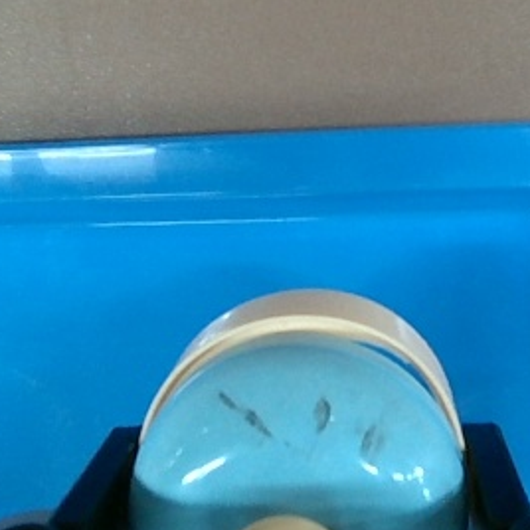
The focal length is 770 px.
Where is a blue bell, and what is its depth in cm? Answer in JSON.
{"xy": [299, 489], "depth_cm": 11.5}
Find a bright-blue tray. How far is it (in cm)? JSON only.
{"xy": [313, 234], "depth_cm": 20.2}
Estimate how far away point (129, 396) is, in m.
0.216
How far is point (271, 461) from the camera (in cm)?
11.7
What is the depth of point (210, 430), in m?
0.120
